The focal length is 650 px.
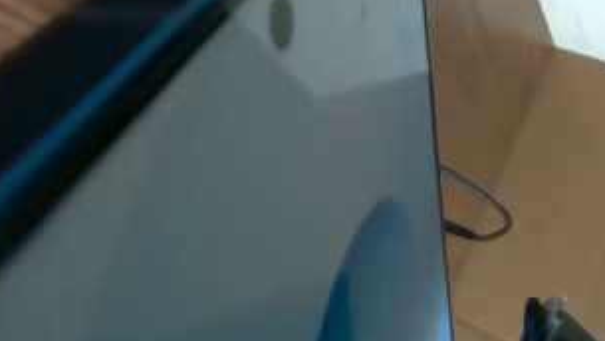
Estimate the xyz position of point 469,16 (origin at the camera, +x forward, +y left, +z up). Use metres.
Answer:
(0.579, -0.156, 0.143)

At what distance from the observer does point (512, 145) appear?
90.0 centimetres

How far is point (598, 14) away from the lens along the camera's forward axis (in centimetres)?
71.1

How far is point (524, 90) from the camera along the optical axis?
33.09 inches

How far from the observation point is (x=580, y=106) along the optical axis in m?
0.868

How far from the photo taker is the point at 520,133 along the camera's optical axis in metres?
0.900

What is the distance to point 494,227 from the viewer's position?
89.6 cm

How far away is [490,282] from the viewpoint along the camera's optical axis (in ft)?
2.906

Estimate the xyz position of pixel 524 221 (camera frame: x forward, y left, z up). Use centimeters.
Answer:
(87.8, -31.2, -7.2)

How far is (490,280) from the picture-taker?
886 mm

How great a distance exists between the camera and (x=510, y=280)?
2.867 feet
